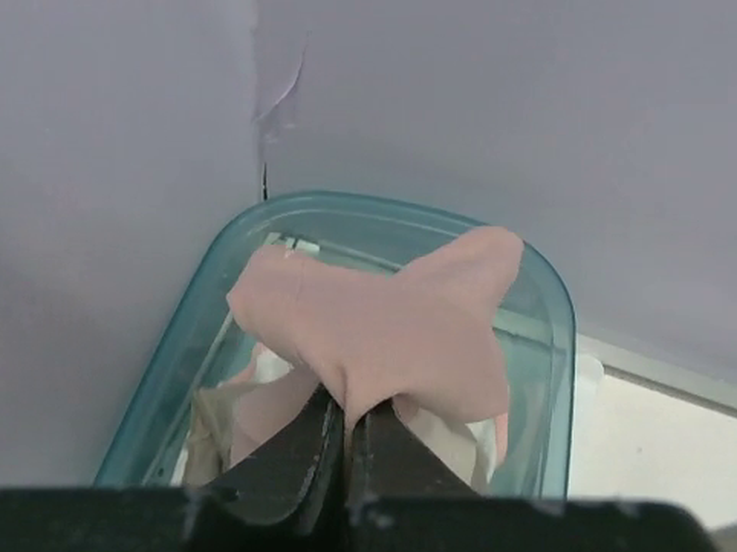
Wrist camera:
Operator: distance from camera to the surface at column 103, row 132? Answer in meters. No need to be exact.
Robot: 0.26 m
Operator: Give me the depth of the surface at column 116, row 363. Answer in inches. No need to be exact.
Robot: 13 in
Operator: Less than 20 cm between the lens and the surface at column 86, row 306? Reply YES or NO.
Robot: NO
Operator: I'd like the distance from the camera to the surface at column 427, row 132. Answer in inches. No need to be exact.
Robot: 15 in
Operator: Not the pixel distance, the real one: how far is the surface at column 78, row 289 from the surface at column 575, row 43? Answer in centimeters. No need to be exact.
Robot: 27 cm
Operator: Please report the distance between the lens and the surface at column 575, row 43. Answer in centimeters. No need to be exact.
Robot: 31 cm
